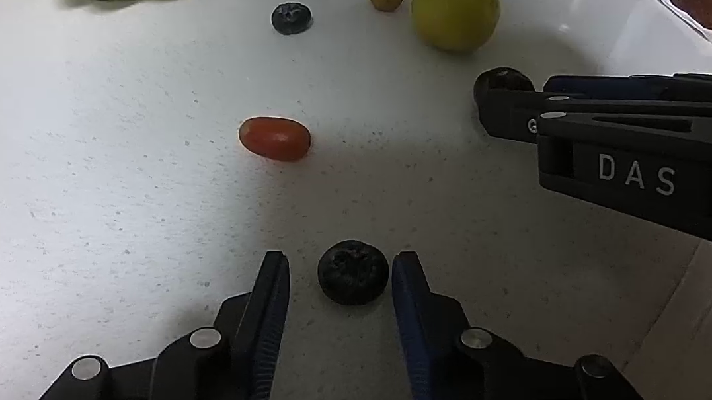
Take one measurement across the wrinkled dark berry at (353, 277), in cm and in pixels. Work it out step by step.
Actual span ≈ 2.1 cm
Edges: (353, 240), (353, 306)
Apparent span = 306 - 240 = 66 px
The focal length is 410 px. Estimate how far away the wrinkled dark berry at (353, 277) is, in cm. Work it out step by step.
Depth = focal length × actual span / apparent span = 410 × 2.1 / 66 = 13.0 cm
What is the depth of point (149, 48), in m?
0.218
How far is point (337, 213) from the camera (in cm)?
15.1
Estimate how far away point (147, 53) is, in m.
0.215
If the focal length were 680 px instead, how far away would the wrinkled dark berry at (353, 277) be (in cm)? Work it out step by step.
Depth = focal length × actual span / apparent span = 680 × 2.1 / 66 = 21.6 cm
